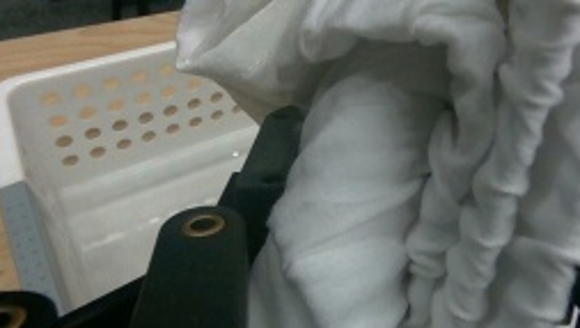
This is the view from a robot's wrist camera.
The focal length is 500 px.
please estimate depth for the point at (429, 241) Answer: 70 millimetres
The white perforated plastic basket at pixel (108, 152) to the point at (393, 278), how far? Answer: 266 millimetres
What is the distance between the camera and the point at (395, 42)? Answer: 72 millimetres
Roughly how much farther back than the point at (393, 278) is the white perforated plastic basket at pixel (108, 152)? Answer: 235 millimetres
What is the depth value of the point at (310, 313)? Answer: 70 millimetres
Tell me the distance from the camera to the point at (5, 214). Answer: 208 millimetres
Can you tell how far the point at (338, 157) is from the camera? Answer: 73 millimetres
